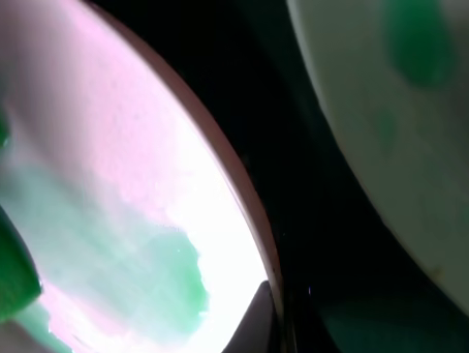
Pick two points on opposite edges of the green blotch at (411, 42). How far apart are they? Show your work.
Real size ≈ 1.1 cm
Endpoints: (388, 46), (449, 38)
Size in pixels = √((449 − 388)² + (46 − 38)²) = 62 px
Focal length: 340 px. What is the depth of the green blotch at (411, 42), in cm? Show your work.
Distance from the camera = focal length × real size ÷ size in pixels = 340 × 1.1 ÷ 62 = 6.0 cm
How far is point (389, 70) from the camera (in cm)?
6.9
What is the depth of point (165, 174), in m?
0.091
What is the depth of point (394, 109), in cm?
6.9
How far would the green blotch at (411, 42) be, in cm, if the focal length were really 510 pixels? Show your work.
Distance from the camera = focal length × real size ÷ size in pixels = 510 × 1.1 ÷ 62 = 9.0 cm
